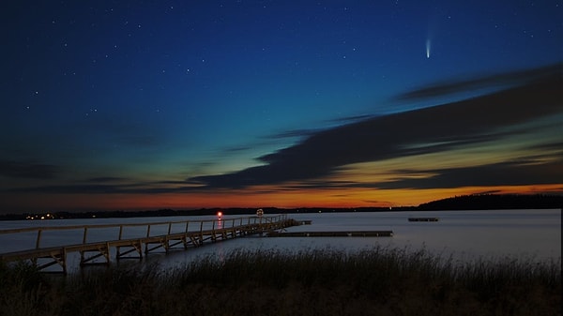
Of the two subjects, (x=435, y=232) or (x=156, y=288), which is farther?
(x=435, y=232)

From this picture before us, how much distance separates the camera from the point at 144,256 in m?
35.6

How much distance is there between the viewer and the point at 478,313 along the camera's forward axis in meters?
9.30

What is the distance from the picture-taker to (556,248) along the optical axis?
4484 centimetres

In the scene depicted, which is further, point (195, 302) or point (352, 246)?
point (352, 246)

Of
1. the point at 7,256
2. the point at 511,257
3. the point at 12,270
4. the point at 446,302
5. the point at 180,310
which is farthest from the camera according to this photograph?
the point at 511,257

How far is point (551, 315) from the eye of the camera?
362 inches

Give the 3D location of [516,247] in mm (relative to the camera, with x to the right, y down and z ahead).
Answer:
(21689, 8225, 47938)

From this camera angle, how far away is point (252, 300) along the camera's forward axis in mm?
10031

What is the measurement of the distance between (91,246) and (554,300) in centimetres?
2293

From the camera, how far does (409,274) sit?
14797 mm

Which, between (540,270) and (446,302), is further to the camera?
(540,270)

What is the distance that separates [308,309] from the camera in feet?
29.8

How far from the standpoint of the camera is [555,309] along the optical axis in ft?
31.2

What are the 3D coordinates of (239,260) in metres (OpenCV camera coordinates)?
(-1.43, 3.51, 17.81)

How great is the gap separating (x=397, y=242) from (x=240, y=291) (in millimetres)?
42928

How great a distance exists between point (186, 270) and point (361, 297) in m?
7.19

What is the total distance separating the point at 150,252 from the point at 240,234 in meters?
22.1

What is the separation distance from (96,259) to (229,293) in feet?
86.4

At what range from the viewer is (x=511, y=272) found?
15234 mm

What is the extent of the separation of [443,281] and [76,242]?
64764 mm

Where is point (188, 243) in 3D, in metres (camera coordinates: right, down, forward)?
(-8.44, 7.72, 46.97)

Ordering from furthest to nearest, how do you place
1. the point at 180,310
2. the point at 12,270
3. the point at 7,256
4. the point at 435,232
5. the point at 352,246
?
1. the point at 435,232
2. the point at 352,246
3. the point at 7,256
4. the point at 12,270
5. the point at 180,310
